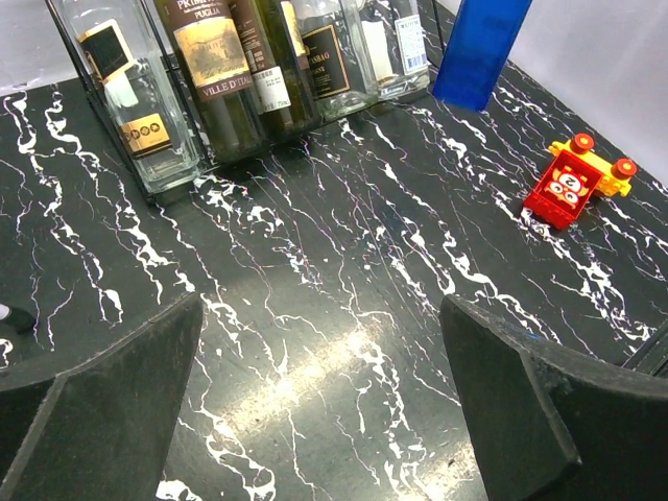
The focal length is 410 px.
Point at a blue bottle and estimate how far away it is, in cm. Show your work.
Position in the image: (487, 25)
Edges: (451, 34), (506, 58)
Size in pixels = √((506 - 451)² + (58 - 34)²) = 60 px
True size ≈ 5.8 cm
Depth = focal length × true size / size in pixels = 410 × 5.8 / 60 = 39.6 cm
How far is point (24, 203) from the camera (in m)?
0.451
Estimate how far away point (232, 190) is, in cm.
50.4
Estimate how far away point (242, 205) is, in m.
0.495
